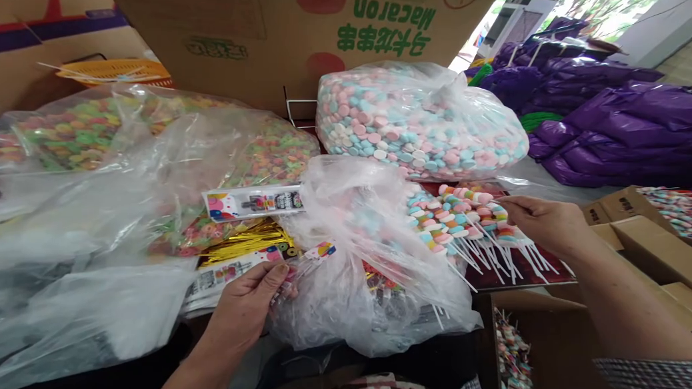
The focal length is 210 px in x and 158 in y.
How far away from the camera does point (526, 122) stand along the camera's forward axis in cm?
187.7

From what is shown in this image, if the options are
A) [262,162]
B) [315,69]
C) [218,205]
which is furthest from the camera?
[315,69]

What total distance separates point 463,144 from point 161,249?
0.55 meters

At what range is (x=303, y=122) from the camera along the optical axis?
2.382 ft

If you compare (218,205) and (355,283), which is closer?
(355,283)

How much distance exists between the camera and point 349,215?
0.30 metres

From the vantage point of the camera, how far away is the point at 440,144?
396mm

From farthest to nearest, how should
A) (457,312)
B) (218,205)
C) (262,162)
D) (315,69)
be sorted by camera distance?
(315,69) > (262,162) > (218,205) > (457,312)

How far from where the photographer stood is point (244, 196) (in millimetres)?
342

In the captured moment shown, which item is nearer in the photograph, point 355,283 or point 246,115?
point 355,283

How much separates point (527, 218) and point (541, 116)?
2.41 meters

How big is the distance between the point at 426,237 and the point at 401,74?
1.599ft

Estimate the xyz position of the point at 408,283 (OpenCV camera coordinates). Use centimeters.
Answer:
(8.8, 16.4, 27.6)

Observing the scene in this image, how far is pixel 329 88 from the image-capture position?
43.9cm

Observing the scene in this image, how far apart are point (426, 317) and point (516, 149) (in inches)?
18.61

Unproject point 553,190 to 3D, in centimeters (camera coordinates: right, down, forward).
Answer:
(167.3, -3.9, 154.6)

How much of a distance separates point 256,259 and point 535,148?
2.27 m

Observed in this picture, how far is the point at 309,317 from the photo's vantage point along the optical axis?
25.5cm

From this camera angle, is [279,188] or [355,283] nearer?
[355,283]

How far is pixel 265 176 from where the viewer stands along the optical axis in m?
0.44

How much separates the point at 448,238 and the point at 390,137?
0.26 m

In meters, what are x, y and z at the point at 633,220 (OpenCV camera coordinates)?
(1.275, 0.154, 0.811)

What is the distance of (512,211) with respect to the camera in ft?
0.91
